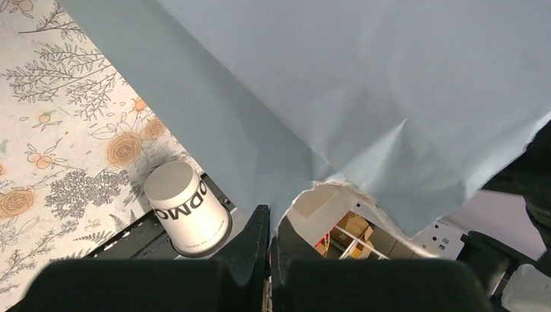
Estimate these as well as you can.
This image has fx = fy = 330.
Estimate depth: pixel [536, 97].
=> around 12.6cm
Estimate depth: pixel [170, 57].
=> around 15.0cm
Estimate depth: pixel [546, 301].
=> around 32.5cm
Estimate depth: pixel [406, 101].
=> around 13.0cm
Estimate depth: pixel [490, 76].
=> around 12.7cm
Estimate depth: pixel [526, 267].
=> around 39.4cm
